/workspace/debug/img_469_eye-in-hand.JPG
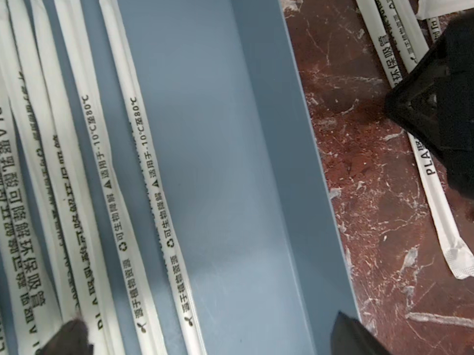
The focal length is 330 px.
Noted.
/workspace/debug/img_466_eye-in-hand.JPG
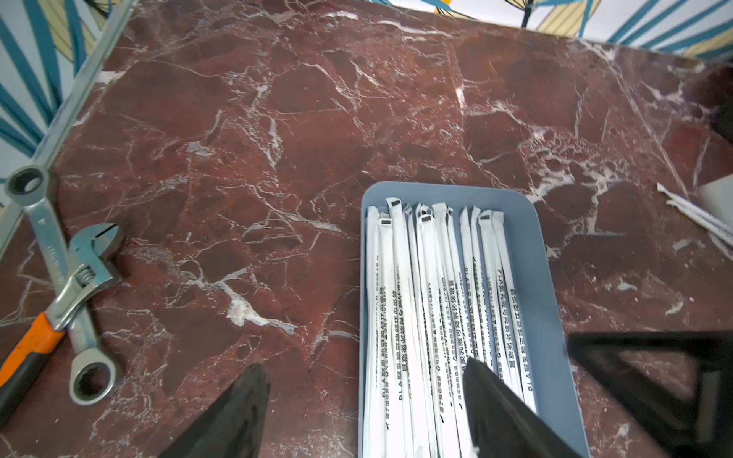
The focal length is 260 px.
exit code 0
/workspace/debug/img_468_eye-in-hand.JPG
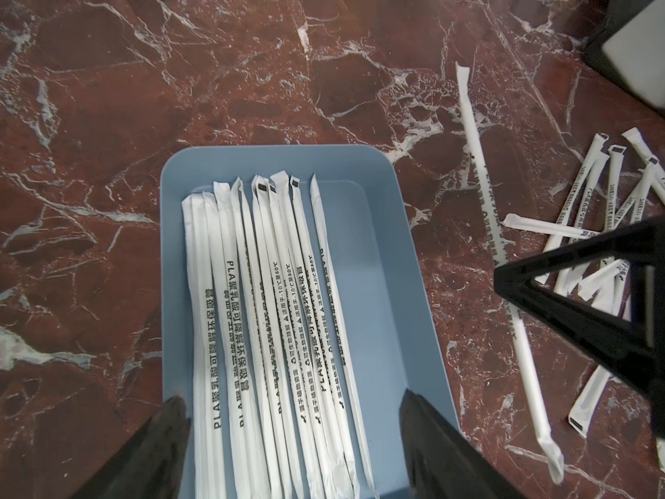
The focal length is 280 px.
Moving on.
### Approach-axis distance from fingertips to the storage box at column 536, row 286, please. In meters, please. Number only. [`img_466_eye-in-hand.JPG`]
0.14

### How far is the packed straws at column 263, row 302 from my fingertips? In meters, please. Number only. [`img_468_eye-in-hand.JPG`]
0.12

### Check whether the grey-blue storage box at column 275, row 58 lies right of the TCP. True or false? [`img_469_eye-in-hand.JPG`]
True.

